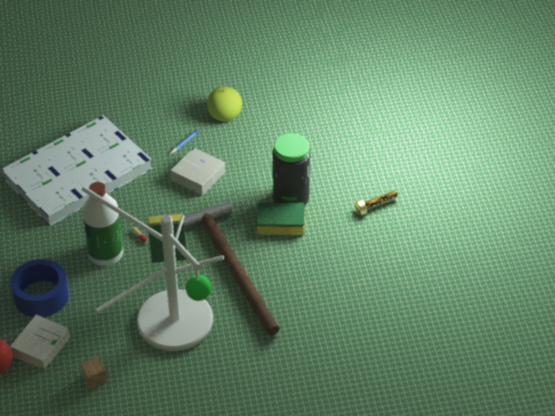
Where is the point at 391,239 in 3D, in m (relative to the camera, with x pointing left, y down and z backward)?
(-0.221, 0.061, -2.767)

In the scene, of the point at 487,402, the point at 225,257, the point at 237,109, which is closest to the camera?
the point at 487,402

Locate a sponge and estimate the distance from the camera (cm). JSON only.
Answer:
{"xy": [280, 218], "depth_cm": 276.3}

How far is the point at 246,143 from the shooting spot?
9.687 feet

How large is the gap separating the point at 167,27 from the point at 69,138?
0.430 metres

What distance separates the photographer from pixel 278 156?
8.937 feet

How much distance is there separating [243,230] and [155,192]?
205 mm

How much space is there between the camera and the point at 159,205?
2830mm

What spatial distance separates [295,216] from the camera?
2768 mm

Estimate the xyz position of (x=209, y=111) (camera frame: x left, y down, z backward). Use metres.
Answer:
(0.142, -0.201, -2.975)

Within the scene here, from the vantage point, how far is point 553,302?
2657mm

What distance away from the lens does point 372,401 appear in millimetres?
2503

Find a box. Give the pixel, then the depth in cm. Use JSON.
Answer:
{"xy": [40, 341], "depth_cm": 256.0}

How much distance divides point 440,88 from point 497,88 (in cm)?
12.1

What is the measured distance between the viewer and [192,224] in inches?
109.26

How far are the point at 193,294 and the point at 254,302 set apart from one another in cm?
29.8

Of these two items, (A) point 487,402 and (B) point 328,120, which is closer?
(A) point 487,402

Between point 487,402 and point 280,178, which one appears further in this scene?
point 280,178

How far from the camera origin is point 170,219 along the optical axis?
2.425 m
